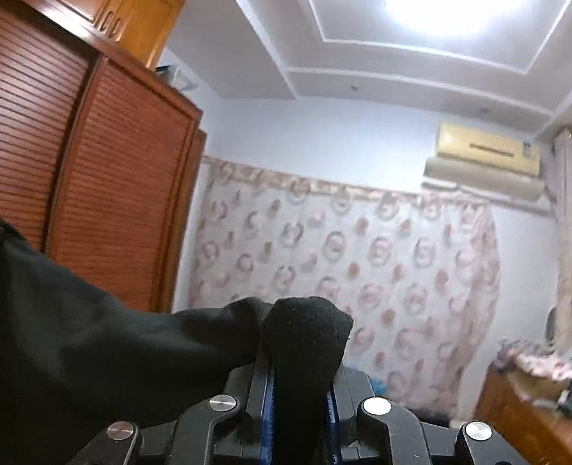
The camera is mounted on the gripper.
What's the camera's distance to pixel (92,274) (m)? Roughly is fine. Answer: 1.2 meters
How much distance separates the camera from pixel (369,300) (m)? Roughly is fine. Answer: 2.2 meters
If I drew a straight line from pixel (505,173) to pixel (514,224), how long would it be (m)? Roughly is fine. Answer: 0.4 meters
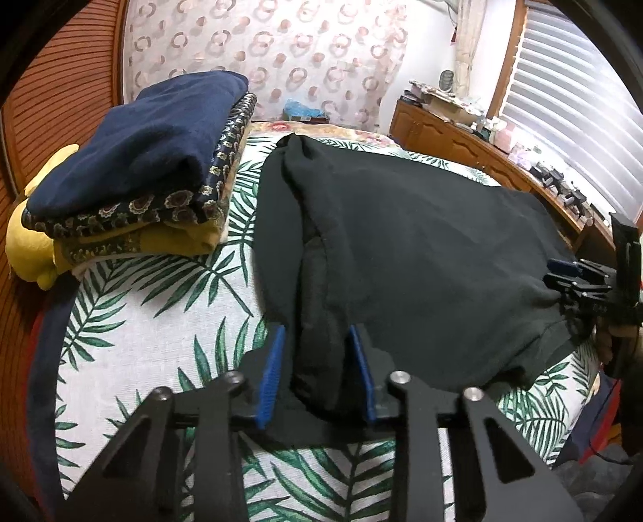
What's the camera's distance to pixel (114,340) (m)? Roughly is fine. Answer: 0.1 meters
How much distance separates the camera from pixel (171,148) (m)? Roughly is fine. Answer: 0.1 meters
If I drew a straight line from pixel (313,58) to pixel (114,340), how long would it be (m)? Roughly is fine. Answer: 2.2 meters
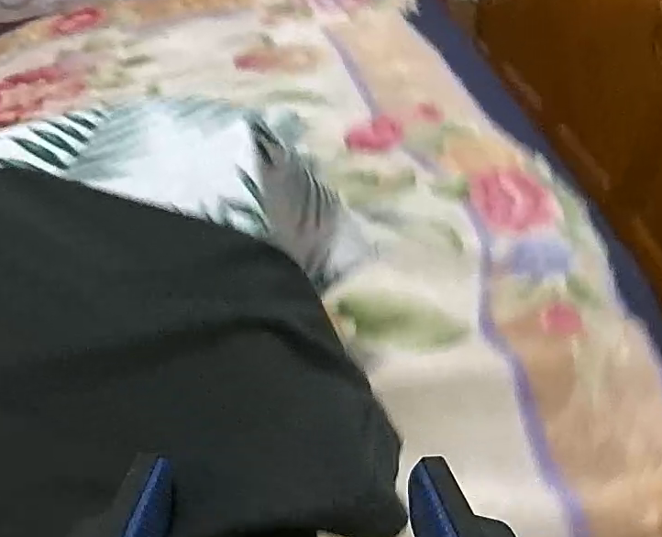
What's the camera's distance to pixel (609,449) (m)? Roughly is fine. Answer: 0.4 meters
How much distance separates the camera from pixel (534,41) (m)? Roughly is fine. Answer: 1.5 meters
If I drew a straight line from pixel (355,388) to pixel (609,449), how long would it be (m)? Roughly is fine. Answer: 0.3 meters
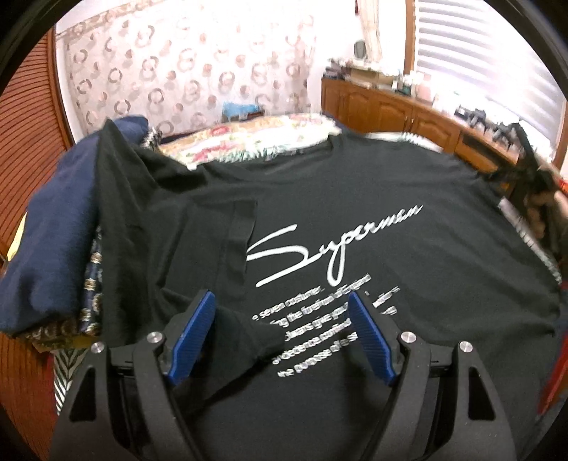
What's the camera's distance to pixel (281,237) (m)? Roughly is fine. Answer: 0.2 meters
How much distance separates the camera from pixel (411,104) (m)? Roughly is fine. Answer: 1.1 meters
